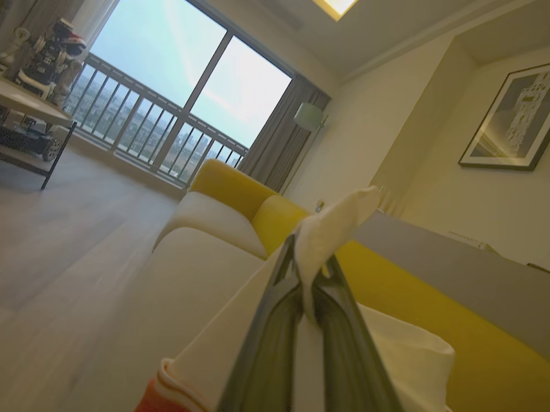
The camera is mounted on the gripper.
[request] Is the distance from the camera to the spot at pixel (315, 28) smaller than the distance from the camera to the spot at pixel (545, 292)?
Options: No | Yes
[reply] No
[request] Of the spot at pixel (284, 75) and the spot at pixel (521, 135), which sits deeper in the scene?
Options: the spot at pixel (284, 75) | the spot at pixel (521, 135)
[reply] the spot at pixel (284, 75)
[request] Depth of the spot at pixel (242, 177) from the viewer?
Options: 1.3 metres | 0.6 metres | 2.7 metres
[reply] 2.7 metres
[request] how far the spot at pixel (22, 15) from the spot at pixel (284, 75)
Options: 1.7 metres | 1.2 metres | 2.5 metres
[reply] 2.5 metres
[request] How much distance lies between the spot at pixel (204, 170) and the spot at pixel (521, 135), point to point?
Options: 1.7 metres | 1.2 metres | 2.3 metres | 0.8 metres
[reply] 2.3 metres
